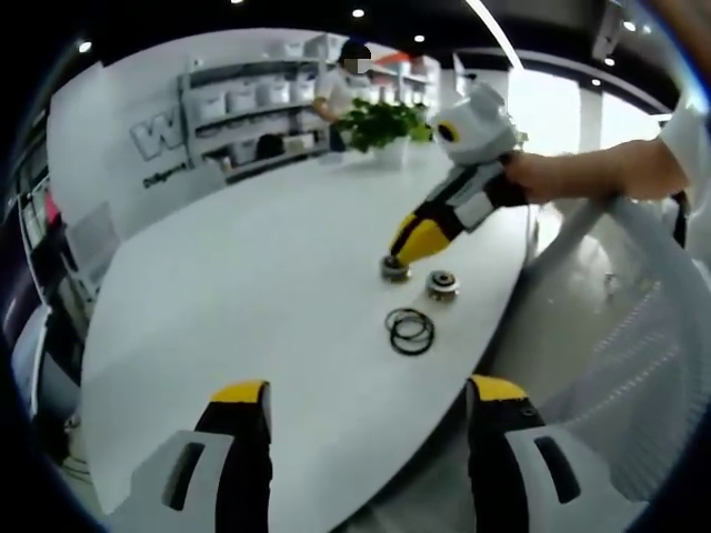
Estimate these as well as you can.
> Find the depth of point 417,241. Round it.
about 21 cm
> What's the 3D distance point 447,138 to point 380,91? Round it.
about 362 cm
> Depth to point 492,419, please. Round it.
about 7 cm
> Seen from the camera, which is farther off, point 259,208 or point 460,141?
point 259,208
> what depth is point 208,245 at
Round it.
about 44 cm
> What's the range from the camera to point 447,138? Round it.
about 19 cm
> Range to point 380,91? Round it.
about 275 cm
